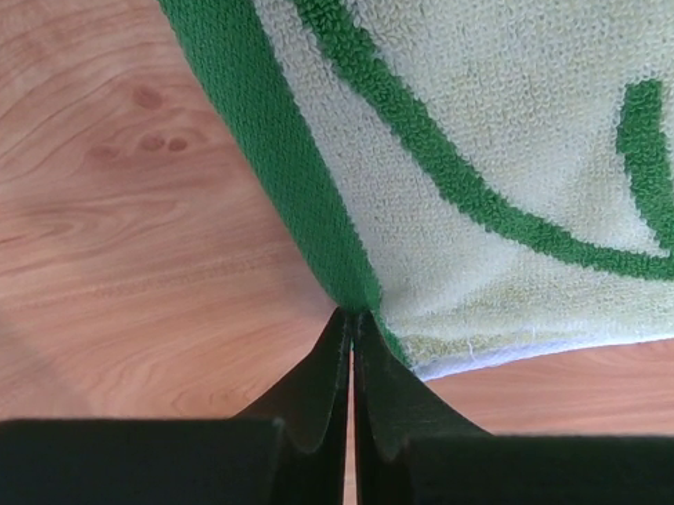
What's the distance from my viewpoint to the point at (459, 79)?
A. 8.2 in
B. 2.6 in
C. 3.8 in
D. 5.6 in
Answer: C
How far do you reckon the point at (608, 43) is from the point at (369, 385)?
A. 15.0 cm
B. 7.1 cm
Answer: B
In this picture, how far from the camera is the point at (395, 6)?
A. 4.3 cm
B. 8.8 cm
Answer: B
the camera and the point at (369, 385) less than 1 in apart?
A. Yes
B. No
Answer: B
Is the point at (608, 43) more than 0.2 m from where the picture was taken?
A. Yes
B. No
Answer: B
